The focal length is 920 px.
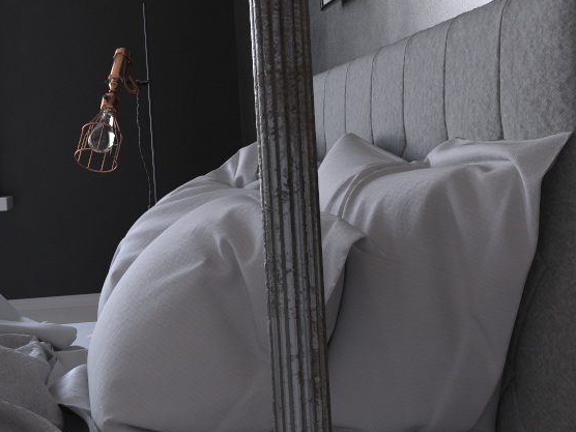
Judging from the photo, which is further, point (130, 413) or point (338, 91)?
point (338, 91)

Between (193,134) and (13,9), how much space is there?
1.22 metres

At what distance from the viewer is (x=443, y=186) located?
1392 millimetres

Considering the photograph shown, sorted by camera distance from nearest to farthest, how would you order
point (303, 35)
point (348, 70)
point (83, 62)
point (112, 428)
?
point (303, 35) < point (112, 428) < point (348, 70) < point (83, 62)

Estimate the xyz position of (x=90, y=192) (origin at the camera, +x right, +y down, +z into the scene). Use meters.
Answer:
(-1.12, -0.13, 5.14)

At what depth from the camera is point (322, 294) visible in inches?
20.8

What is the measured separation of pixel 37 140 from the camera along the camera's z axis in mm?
5062

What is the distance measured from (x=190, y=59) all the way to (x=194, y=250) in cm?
386

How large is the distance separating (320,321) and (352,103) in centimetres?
176

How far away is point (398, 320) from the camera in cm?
141

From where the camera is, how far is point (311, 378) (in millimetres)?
521

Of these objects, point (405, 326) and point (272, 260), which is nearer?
point (272, 260)

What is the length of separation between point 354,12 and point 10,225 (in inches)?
116

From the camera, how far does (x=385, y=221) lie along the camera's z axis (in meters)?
1.46

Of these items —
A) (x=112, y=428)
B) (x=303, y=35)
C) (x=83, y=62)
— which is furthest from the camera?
(x=83, y=62)

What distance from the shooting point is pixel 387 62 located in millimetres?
1992

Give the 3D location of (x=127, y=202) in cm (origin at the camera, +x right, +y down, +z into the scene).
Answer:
(-91, -8, 518)

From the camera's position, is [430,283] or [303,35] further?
[430,283]

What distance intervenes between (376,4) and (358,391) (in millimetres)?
1438

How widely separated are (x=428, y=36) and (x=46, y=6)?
374cm

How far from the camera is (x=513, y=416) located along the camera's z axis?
4.75 ft

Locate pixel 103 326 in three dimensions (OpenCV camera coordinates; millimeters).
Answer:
(-323, 194, 1592)

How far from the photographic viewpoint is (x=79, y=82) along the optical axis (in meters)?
5.08
